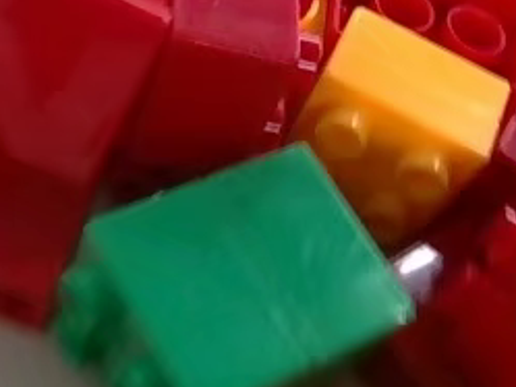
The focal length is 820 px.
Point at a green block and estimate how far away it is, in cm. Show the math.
Position in the image: (210, 292)
Opposite edges: (77, 359), (357, 219)
Size in the image = sqrt((357 - 77)^2 + (359 - 219)^2) = 313 px
Real size: about 4.6 cm
Depth = focal length * real size / size in the image = 820 * 4.6 / 313 = 12.1 cm
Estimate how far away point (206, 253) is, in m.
0.113
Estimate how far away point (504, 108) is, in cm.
13.4
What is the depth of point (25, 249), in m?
0.122
